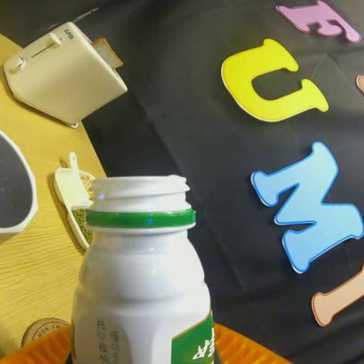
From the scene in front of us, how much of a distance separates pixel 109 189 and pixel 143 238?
0.069ft

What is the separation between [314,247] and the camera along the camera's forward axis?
678 millimetres

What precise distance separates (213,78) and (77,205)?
1.972ft

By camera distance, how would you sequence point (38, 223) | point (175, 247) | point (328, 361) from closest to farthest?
point (175, 247) → point (38, 223) → point (328, 361)

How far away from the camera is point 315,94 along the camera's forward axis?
28.66 inches

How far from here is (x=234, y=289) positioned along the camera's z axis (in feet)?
2.250

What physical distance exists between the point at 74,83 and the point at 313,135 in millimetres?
640

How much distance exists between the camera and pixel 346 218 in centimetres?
67.9

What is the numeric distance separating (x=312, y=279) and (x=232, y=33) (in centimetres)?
91.3

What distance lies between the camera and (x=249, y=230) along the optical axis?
0.701 meters

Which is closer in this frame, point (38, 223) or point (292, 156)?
point (38, 223)

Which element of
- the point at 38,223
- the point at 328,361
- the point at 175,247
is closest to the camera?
the point at 175,247

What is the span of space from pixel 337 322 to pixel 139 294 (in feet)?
2.925

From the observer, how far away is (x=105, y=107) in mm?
772

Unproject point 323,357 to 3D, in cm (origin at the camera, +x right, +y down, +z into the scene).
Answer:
(51.4, 63.8, 62.2)

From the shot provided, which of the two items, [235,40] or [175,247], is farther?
[235,40]

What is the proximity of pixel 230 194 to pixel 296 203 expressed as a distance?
19.1 cm

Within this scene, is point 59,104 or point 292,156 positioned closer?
point 59,104

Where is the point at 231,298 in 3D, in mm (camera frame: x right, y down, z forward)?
(150, 367, 684)

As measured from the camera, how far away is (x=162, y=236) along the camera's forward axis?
0.084 m

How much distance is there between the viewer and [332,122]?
28.15 inches

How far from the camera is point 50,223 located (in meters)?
0.310

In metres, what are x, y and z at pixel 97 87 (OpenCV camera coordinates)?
(-0.156, -0.218, 0.480)
